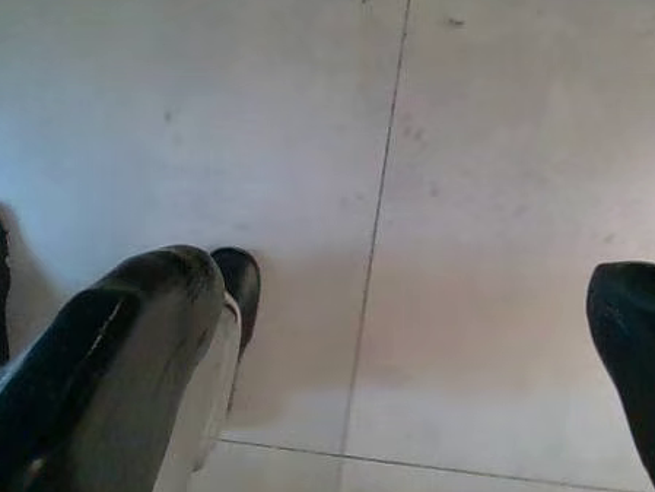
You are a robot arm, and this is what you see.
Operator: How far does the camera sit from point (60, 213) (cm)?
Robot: 62.6
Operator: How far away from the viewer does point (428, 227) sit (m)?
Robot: 0.623
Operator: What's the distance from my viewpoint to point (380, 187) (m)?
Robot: 0.619
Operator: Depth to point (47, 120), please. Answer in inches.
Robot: 24.4
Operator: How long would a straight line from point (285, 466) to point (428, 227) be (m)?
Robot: 0.306
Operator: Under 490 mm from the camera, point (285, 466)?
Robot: No.
